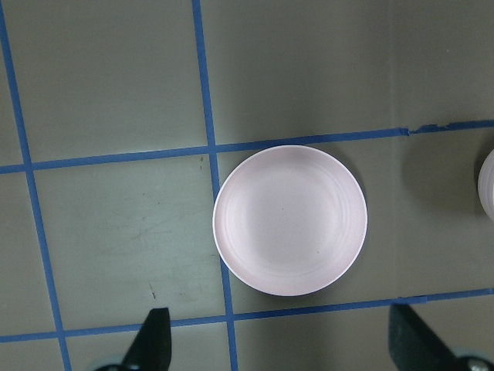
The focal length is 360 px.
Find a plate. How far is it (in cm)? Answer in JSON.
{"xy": [290, 212], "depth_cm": 48.2}
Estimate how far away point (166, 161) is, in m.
0.470
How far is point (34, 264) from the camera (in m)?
0.490
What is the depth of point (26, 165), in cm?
46.7
